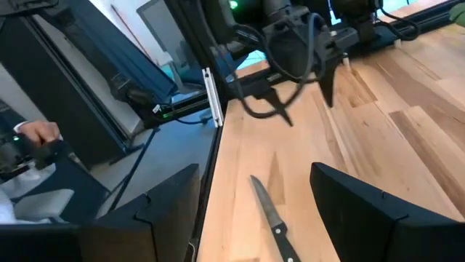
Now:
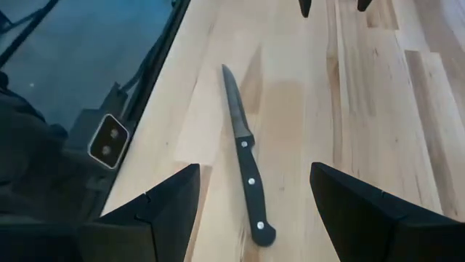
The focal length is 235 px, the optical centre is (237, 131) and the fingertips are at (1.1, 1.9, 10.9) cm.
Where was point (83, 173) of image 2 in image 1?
out of view
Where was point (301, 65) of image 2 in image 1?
[309, 154]
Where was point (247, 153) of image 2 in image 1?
[282, 238]
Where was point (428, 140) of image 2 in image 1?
[440, 180]
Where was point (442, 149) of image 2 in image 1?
[457, 185]
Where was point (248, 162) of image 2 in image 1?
[284, 245]
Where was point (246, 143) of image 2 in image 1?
[279, 229]
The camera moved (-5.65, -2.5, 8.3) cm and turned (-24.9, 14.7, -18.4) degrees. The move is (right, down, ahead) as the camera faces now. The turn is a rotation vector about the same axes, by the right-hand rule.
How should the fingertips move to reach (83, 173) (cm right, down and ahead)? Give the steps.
Same point in image 1: out of view, so can't triangulate
Depth by eye ≈ 23.3 cm
Right of the camera ≈ -15.5 cm
Down from the camera ≈ 4.2 cm
Offset = (right, down, depth) - fingertips = (-15.5, 4.2, 23.3) - (1.1, 1.9, 10.9) = (-16.6, 2.3, 12.4) cm
Between the fingers? no
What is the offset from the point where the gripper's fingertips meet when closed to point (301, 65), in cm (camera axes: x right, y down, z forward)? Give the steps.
Same point in image 1: (309, 154)
Lens distortion: small
Without the rotation = (309, 154) rotated by (24.9, -14.7, 18.4) degrees = (254, 64)
Parallax in x = 254 - 301 = -47 px
Pixels from centre = 254 - 237 = 17 px
Depth = (focal length * move right - pixels from centre * move ahead) / parallax = (235 * (-5.65) - 17 * 8.3) / (-47) = (-1327.75 - 141.1) / (-47) = -1468.85 / (-47) = 31.3 cm
Right of the camera = (x - centre x) * depth / focal length = (301 - 237) * 31.3 / 235 = 8.5 cm
Down from the camera = (y - centre y) * depth / focal length = (65 - 131) * 31.3 / 235 = -8.8 cm
Offset = (right, down, depth) - fingertips = (8.5, -8.8, 31.3) - (1.1, 1.9, 10.9) = (7.4, -10.7, 20.4) cm
Between the fingers? no
